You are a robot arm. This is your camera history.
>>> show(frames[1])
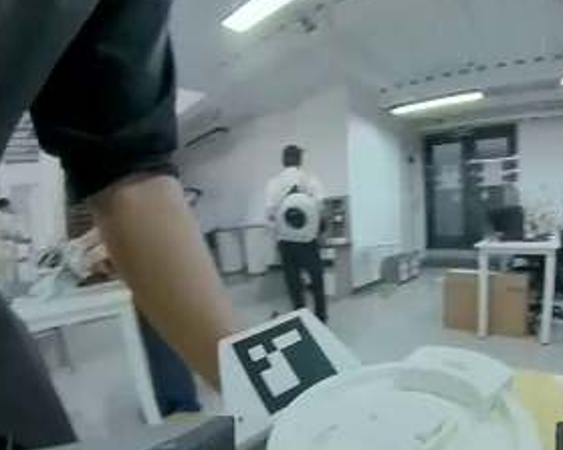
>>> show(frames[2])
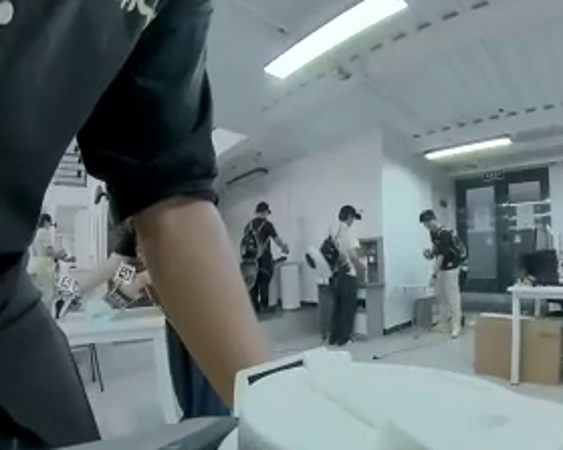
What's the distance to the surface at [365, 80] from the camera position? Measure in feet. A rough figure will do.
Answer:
Roughly 10 feet.
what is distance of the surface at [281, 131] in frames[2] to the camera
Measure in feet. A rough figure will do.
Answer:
15 feet or so.
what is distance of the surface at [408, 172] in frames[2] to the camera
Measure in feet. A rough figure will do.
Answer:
Maybe 15 feet.
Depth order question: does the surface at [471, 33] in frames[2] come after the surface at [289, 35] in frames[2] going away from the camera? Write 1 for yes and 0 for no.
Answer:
0
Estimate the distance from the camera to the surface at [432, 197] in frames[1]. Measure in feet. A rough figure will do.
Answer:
18 feet.
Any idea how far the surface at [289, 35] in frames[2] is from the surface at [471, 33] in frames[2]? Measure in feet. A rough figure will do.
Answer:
Around 5 feet, point to point.
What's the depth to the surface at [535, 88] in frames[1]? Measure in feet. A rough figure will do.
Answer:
11 feet from the camera.
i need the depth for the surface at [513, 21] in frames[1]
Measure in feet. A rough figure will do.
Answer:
Depth: 7 feet.
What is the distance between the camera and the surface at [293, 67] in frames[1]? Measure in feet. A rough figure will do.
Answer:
About 12 feet from the camera.
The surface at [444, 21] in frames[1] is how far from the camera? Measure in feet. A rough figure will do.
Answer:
It's 8 feet away.
